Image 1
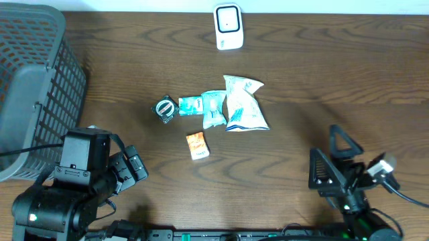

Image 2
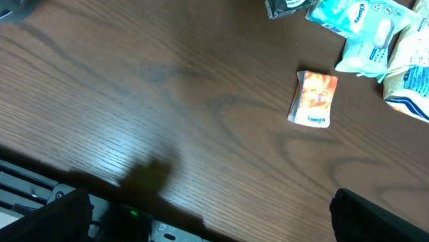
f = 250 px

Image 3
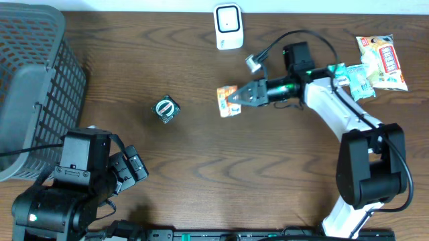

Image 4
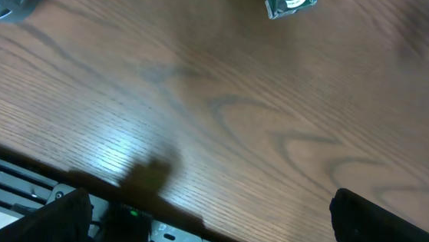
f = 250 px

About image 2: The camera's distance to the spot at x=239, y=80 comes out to 35 cm.
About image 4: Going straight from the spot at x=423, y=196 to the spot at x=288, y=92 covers 30 cm.
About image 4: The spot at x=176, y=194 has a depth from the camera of 35 cm.
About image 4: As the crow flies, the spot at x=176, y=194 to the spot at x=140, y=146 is 8 cm.
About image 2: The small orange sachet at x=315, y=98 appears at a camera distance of 34 cm.
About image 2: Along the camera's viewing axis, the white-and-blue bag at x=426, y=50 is 36 cm out.
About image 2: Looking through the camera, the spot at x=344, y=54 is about 36 cm away.
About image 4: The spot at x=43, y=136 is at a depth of 31 cm.
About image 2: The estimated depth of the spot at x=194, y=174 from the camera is 35 cm.
